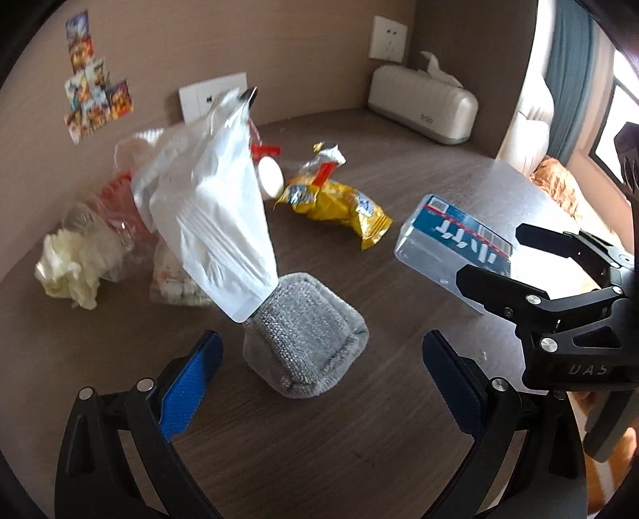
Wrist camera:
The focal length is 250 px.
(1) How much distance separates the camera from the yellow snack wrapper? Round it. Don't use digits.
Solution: six inches
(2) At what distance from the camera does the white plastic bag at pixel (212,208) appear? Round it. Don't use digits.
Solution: three inches
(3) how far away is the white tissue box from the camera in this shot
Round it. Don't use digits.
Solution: eleven inches
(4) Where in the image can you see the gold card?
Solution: not in the image
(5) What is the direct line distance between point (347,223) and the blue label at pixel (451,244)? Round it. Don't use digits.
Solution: three inches
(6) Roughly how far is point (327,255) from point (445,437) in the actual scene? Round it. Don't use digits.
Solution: five inches
